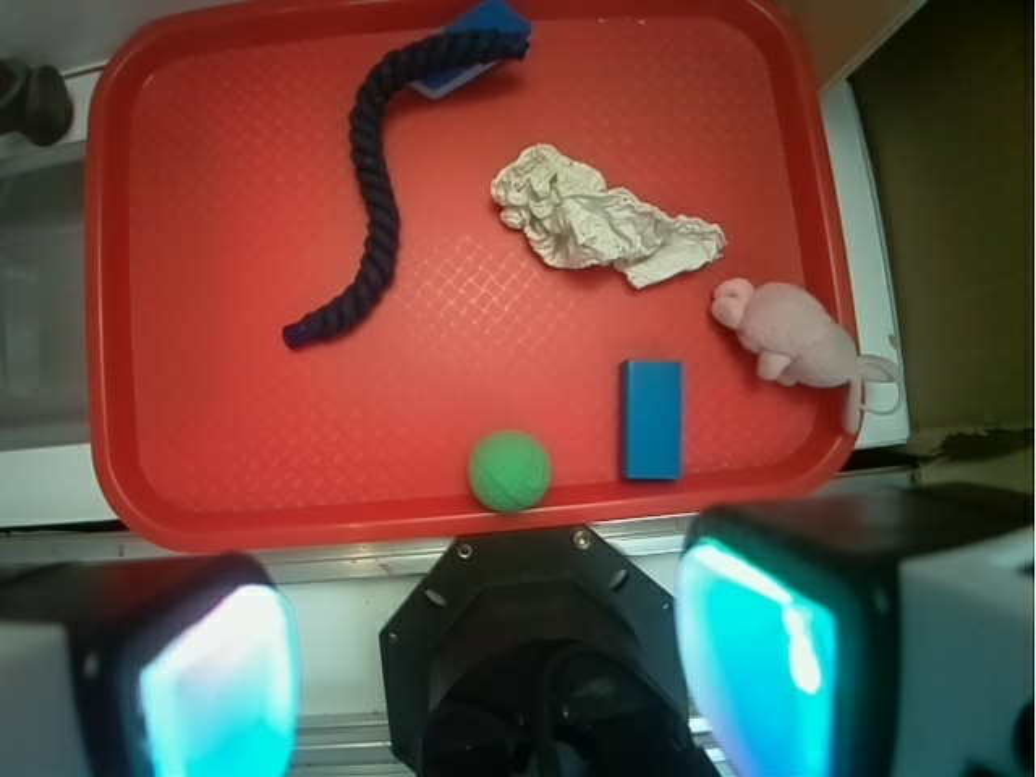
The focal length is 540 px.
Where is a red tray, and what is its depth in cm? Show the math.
Pixel: (211, 437)
Endpoints: (85, 283), (842, 245)
Apparent span = sqrt((842 - 85)^2 + (283 - 245)^2) = 758 px
Real span: about 40.3 cm
Depth = focal length * real span / apparent span = 540 * 40.3 / 758 = 28.7 cm
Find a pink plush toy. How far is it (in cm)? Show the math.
Pixel: (793, 335)
Endpoints: (721, 284), (865, 399)
Apparent span = sqrt((865 - 721)^2 + (399 - 284)^2) = 184 px
Real span: about 9.2 cm
Depth = focal length * real span / apparent span = 540 * 9.2 / 184 = 27.0 cm
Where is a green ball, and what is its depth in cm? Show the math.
Pixel: (510, 468)
Endpoints: (468, 471), (551, 471)
Apparent span = 551 - 468 = 83 px
Real span: about 3.9 cm
Depth = focal length * real span / apparent span = 540 * 3.9 / 83 = 25.4 cm
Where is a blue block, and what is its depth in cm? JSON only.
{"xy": [651, 421], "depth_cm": 26.9}
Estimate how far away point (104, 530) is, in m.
0.279
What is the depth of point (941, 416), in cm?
27.1
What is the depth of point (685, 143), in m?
0.295
